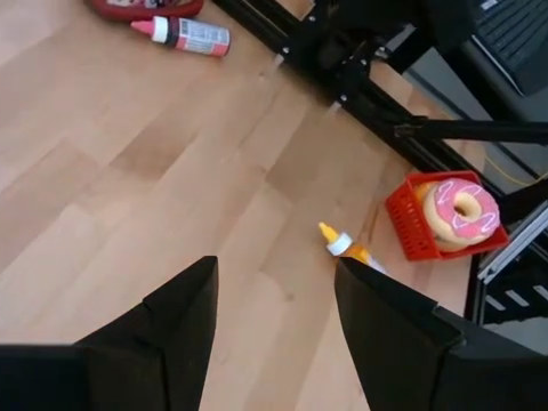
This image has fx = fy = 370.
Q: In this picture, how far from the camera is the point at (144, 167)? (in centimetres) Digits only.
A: 37.2
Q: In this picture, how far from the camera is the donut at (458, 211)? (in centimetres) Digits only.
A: 46.8
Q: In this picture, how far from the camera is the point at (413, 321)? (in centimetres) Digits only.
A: 6.9
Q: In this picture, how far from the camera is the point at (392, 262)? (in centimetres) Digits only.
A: 48.9
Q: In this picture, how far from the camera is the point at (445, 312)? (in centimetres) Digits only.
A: 7.4
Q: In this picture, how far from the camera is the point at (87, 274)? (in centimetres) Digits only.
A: 30.6
